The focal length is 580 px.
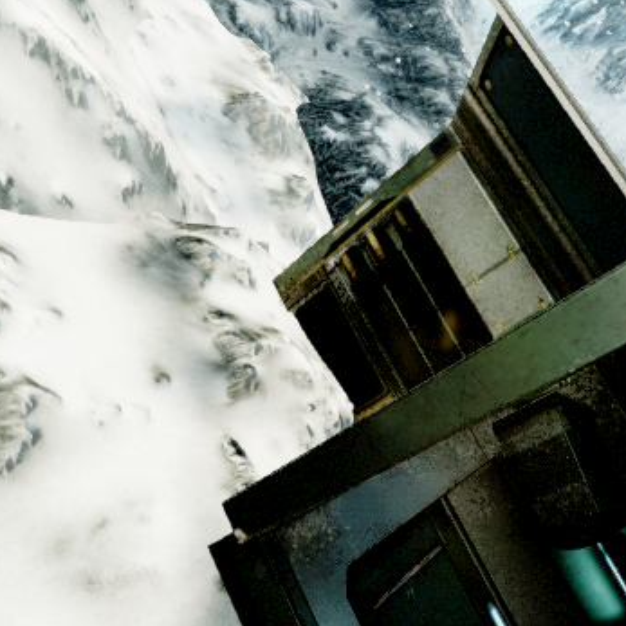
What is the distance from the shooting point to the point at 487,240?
16.2ft

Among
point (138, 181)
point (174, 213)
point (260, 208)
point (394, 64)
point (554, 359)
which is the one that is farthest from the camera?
point (394, 64)

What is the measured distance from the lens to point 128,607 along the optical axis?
11.0ft

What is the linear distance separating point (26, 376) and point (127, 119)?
3.33 metres

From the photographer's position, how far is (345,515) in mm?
2244

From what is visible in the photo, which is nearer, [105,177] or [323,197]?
[105,177]

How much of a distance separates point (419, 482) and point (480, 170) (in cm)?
316

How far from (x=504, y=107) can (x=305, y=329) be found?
10.1 feet

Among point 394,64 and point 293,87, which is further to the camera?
point 394,64

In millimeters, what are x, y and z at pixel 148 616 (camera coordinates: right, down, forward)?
(-971, 1816, 3404)

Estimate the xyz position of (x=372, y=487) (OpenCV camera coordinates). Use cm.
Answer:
(26, 76, 244)

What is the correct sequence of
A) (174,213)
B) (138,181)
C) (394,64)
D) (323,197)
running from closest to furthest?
(138,181) < (174,213) < (323,197) < (394,64)

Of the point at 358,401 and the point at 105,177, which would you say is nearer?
the point at 105,177

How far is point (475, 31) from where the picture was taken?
2431 centimetres

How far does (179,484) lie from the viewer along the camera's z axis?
4.06m

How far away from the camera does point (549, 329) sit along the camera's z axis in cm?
123

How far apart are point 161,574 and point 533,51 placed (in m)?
3.68

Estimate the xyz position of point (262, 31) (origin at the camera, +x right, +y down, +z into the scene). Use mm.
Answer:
(-909, -5225, 11099)

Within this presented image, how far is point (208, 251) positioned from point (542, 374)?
4808 millimetres

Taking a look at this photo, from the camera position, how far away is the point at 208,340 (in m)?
5.16

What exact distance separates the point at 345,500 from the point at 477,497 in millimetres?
1021

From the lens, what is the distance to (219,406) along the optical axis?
477cm

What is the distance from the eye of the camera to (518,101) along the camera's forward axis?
13.6ft
